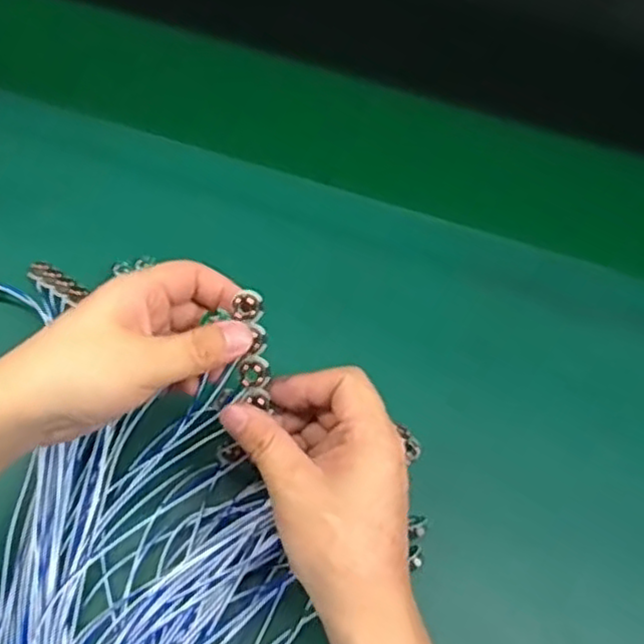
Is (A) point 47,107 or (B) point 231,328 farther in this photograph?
(A) point 47,107

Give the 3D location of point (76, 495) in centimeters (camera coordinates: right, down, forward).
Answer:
(-14.5, 10.2, 40.5)

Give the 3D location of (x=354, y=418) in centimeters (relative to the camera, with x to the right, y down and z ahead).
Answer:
(1.5, 4.7, 34.7)

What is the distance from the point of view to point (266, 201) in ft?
2.183

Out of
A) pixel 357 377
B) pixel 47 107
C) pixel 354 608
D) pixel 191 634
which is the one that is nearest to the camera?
pixel 354 608

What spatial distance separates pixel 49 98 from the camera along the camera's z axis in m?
0.628

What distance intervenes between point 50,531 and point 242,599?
0.387ft

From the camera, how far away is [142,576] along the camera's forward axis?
41.1 cm

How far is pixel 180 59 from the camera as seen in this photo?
2.083ft

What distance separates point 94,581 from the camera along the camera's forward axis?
1.316 feet

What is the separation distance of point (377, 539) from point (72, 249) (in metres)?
0.356

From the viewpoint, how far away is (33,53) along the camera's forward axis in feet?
1.994

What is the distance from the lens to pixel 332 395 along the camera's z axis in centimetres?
35.9

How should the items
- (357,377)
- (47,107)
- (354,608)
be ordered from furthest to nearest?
(47,107) → (357,377) → (354,608)

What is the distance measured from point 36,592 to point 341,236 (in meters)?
0.426

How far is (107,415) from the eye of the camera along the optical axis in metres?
0.338

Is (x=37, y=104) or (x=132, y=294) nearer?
(x=132, y=294)

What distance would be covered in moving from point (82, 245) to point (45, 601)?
0.286m

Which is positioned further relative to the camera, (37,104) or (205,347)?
(37,104)

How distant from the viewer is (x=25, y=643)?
15.01 inches

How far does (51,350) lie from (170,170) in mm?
330

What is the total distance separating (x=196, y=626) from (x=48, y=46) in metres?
0.502

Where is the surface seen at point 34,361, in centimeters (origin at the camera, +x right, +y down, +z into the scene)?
(-13.7, 1.9, 32.3)
